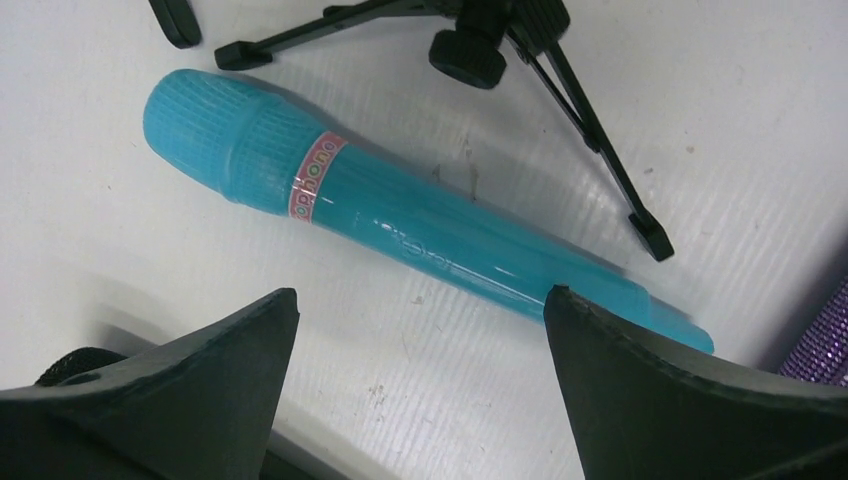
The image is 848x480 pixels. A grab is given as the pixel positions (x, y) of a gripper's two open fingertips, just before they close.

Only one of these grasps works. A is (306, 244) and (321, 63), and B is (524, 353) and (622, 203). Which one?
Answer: A

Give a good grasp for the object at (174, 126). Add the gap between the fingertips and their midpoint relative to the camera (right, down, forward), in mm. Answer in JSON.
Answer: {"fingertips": [[385, 266], [435, 148]], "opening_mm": 56, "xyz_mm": [-7, -14, 183]}

